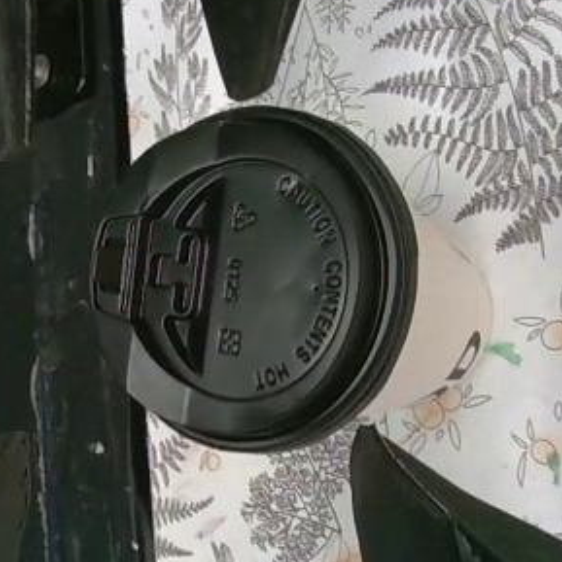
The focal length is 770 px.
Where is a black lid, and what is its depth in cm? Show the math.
Location: (255, 257)
Opposite edges: (253, 107), (253, 450)
Size in pixels = 450 - 107 = 343 px
Real size ≈ 8.5 cm
Distance = focal length · real size / size in pixels = 770 · 8.5 / 343 = 19.1 cm
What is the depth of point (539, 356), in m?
0.26
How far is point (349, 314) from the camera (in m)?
0.17
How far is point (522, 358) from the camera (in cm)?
26.2
